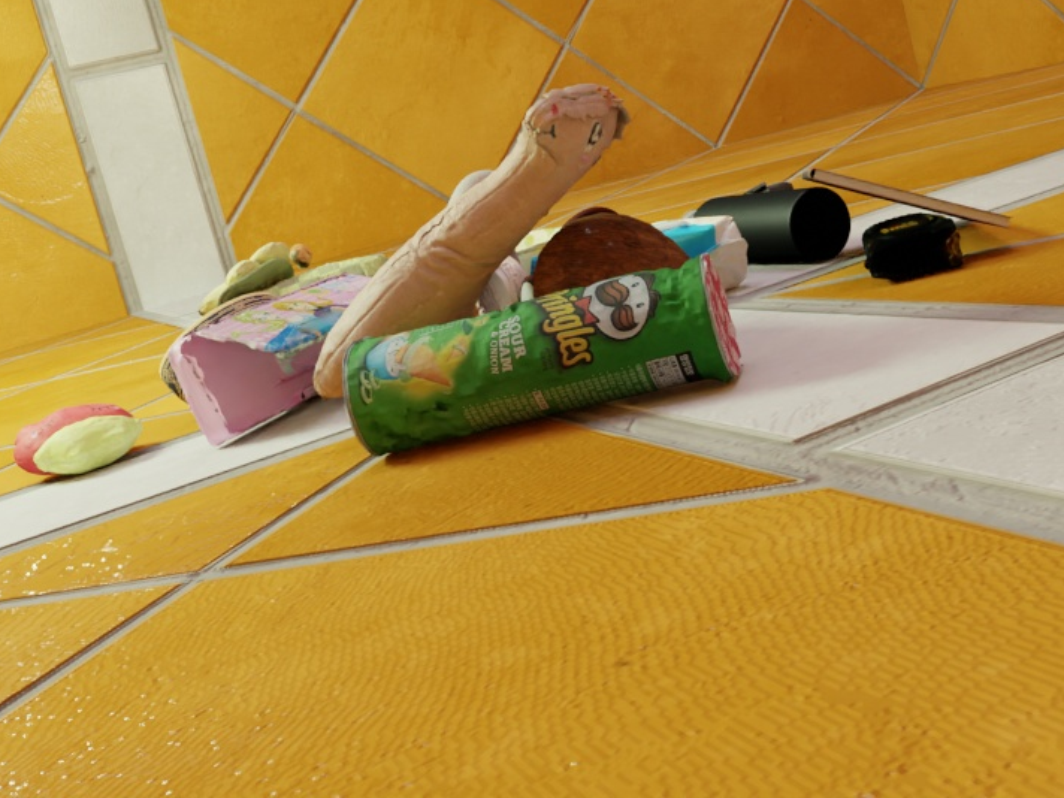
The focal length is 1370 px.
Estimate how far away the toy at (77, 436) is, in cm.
105.7
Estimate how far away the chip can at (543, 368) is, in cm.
78.9
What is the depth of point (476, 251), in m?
0.850
